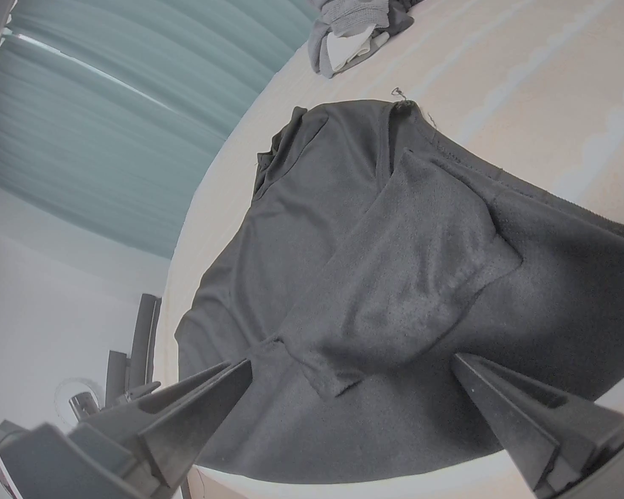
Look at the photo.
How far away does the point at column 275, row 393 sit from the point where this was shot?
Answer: 166mm
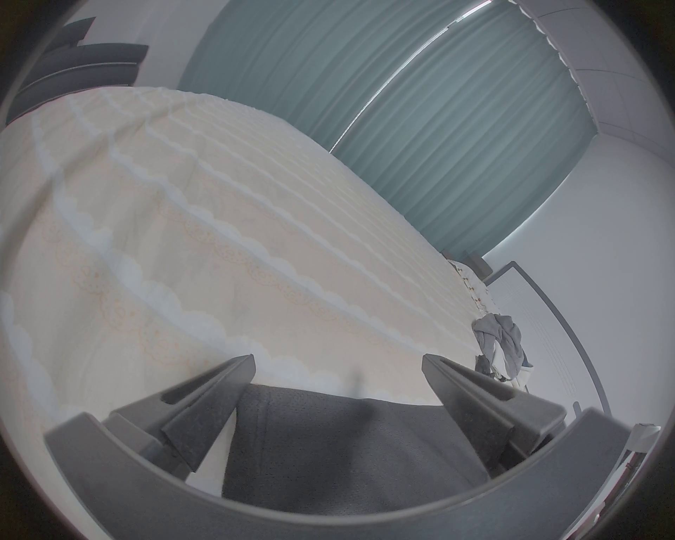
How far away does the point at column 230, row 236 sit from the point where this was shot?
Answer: 135mm
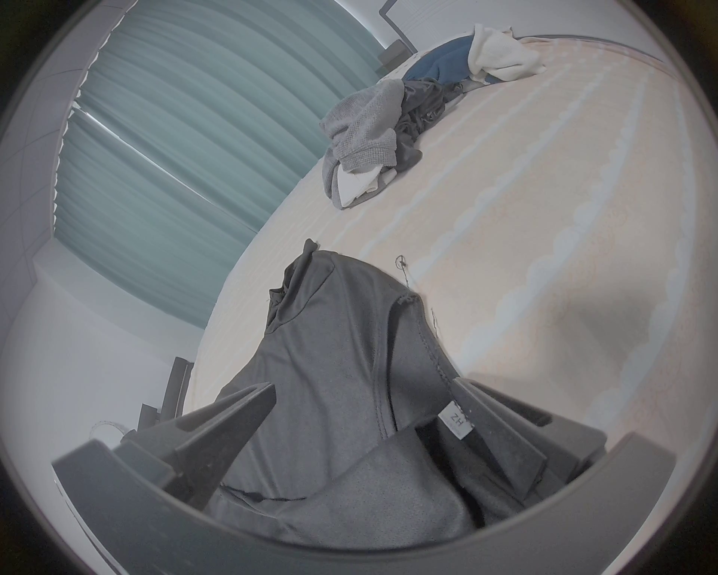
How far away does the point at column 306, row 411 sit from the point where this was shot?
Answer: 166mm
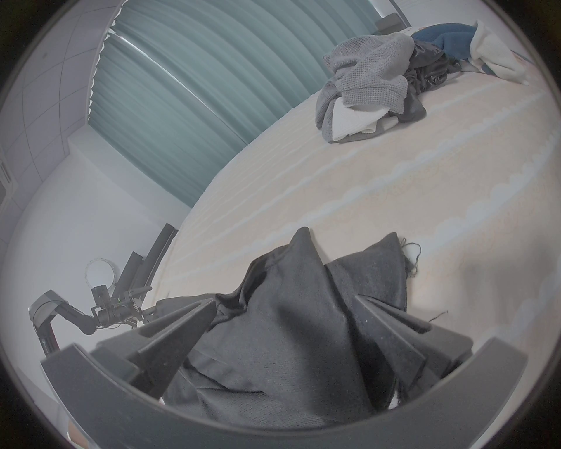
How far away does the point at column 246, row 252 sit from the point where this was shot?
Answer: 220mm
